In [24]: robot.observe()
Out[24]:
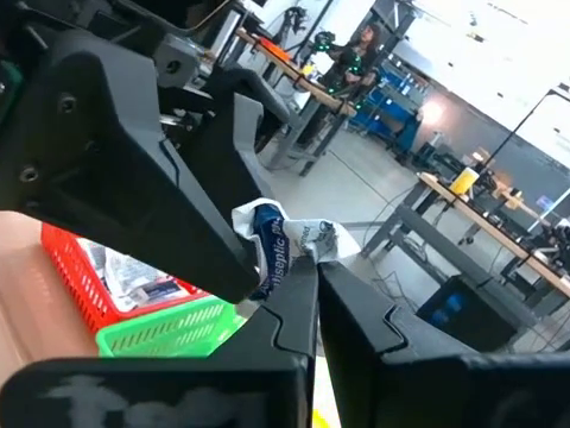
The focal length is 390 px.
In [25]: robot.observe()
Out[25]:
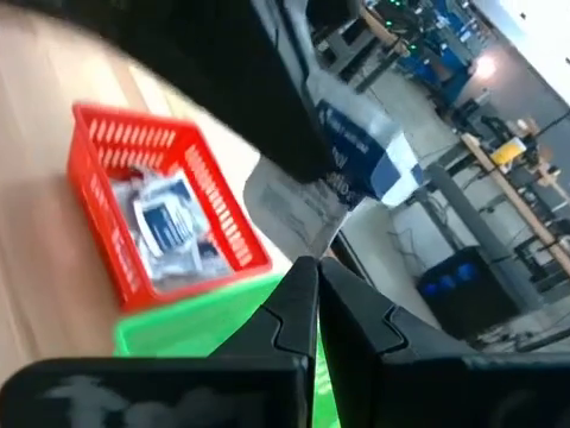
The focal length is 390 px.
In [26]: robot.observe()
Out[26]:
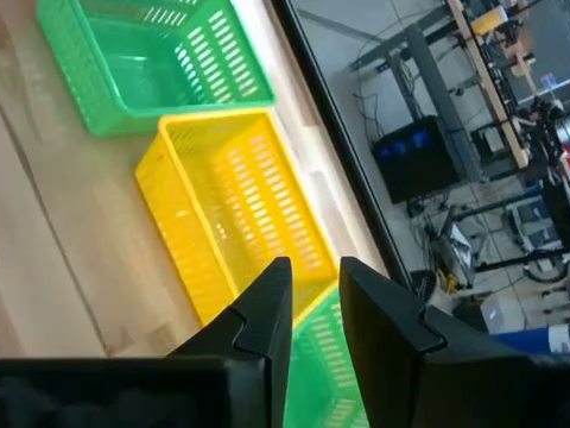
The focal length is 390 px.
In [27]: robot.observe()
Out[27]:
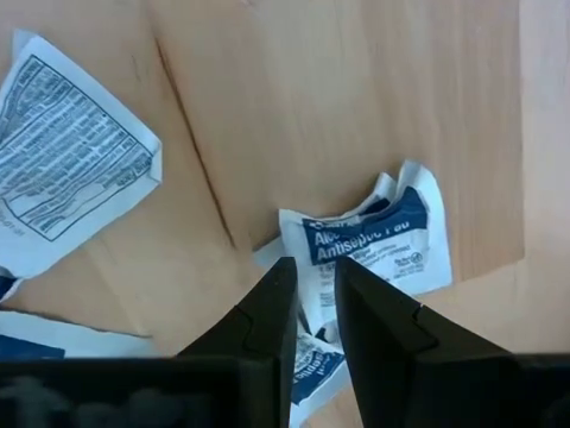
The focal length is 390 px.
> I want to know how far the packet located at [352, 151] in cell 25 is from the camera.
10 centimetres
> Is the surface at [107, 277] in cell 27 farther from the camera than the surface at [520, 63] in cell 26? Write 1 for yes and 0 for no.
0
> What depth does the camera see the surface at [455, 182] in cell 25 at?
289 centimetres
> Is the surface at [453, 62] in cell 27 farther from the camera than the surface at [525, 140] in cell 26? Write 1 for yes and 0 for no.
0
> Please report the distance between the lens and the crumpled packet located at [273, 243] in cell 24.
11 centimetres
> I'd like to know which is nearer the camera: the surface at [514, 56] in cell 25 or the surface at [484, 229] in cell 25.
the surface at [484, 229] in cell 25
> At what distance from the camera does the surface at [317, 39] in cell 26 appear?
269 centimetres
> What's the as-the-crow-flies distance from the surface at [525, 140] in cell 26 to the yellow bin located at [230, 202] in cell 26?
313 centimetres
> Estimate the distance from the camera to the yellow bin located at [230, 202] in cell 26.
33 centimetres
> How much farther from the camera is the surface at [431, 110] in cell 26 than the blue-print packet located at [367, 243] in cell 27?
289 centimetres
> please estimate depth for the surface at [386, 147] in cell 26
270 centimetres
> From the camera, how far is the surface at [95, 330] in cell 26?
22 centimetres
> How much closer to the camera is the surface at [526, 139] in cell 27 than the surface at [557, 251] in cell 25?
226 centimetres
